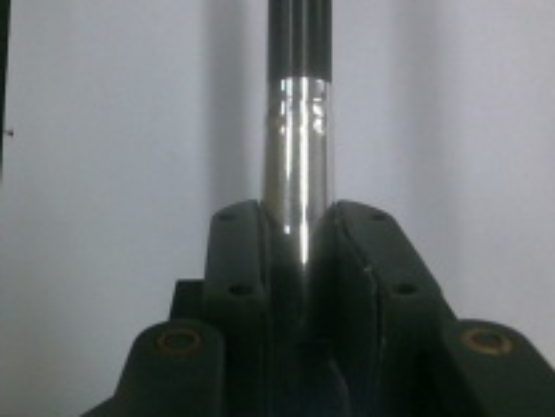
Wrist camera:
* **proximity winner the point at [341, 343] vs the point at [553, 197]:** the point at [341, 343]
* **the point at [49, 211] distance from lens:** 16.6 centimeters
* **the point at [471, 46] depth:** 17.5 centimeters
